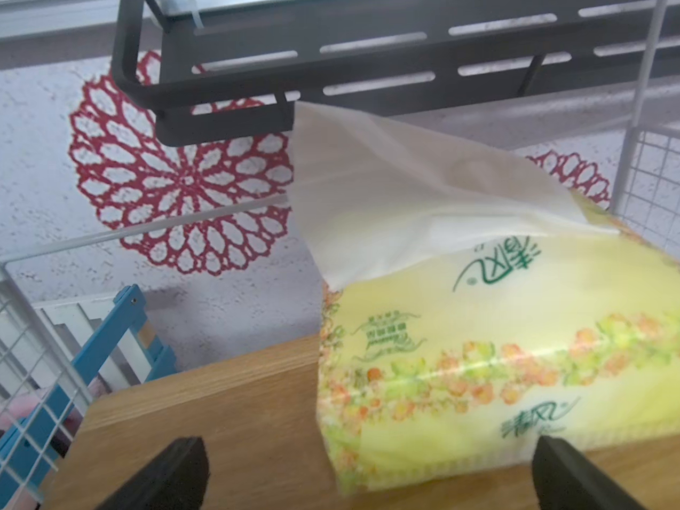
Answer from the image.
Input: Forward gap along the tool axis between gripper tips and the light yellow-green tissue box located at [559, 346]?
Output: 0.021 m.
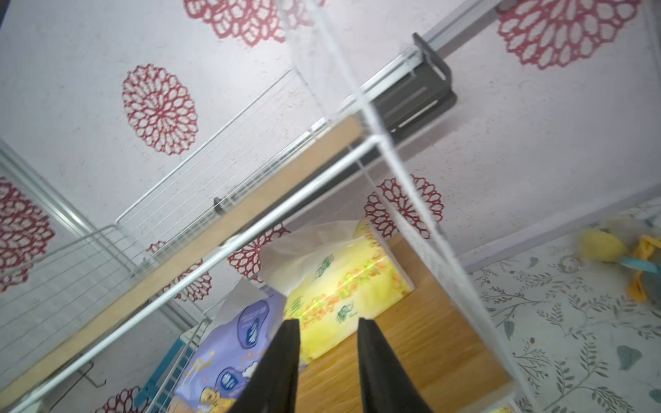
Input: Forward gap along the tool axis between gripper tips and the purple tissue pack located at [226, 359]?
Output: 0.087 m.
